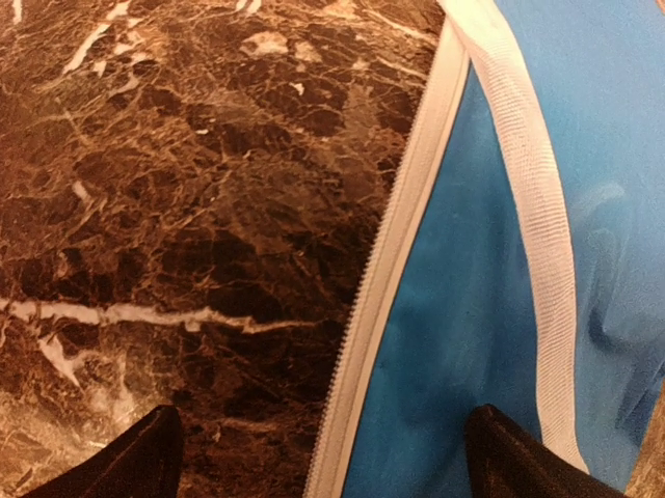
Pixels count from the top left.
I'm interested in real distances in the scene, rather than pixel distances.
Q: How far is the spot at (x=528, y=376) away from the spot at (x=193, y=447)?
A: 10.8 cm
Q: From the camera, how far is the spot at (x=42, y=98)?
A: 9.8 cm
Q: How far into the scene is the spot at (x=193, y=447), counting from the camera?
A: 9.6 cm
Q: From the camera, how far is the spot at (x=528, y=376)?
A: 9.5 cm
